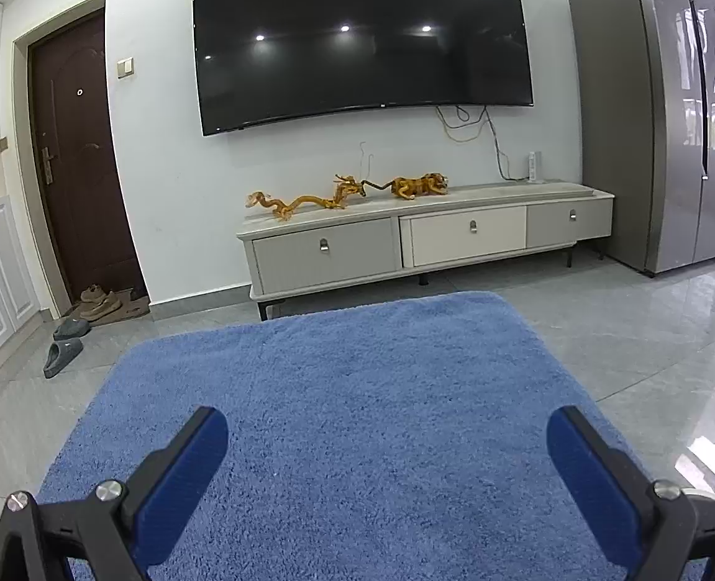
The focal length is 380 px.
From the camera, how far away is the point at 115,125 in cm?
141.6

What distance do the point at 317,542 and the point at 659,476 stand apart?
0.872m

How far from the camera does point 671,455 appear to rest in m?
0.647

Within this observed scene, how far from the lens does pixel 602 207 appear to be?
1.672 metres

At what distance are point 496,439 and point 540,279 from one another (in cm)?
157.8

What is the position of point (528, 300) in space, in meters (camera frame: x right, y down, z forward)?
(0.722, 0.042, 1.499)

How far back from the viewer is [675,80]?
111.0 cm

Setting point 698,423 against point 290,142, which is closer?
point 698,423

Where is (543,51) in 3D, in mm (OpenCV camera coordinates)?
(975, -1310, 1592)

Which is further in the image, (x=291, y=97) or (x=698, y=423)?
(x=291, y=97)

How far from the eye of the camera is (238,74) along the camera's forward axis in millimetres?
1385

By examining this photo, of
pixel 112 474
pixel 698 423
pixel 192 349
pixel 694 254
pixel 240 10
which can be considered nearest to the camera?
pixel 112 474

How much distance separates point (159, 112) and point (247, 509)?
173.7cm

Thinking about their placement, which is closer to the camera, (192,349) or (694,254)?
(192,349)

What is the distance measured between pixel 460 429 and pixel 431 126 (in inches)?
65.09

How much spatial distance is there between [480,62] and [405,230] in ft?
3.046

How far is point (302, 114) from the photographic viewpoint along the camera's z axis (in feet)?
4.955

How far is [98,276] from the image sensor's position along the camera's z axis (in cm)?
219.3

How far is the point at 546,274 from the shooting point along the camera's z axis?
171.2 centimetres

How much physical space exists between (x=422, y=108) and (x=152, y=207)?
1352 mm

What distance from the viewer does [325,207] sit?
5.329 ft

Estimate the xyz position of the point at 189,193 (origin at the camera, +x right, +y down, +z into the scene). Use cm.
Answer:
(-77.6, -44.1, 159.9)

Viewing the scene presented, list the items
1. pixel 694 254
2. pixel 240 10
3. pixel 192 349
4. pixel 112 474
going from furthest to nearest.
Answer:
pixel 694 254
pixel 240 10
pixel 192 349
pixel 112 474
